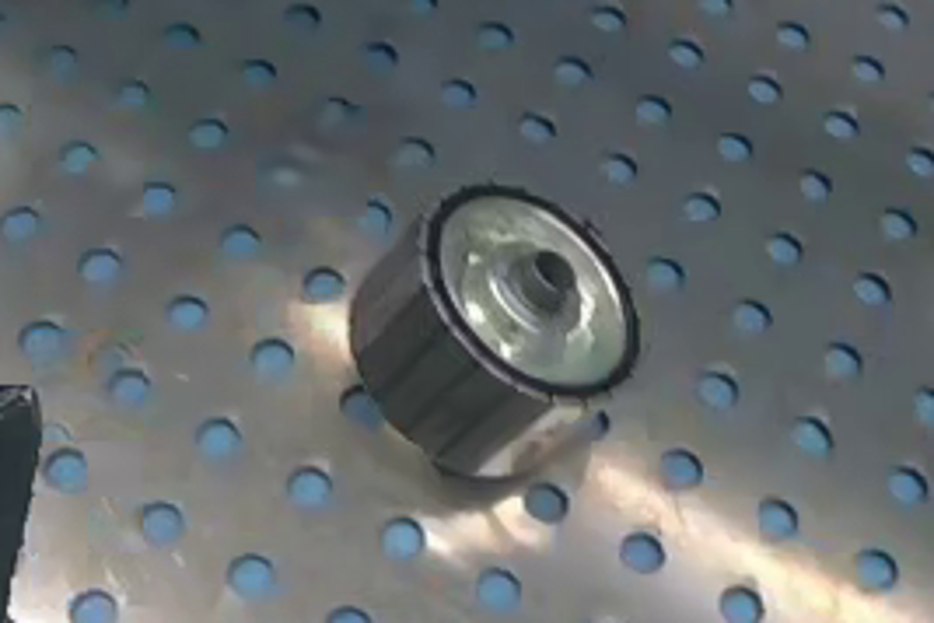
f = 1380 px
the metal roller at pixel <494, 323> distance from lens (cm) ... 20
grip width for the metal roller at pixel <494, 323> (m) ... 0.04
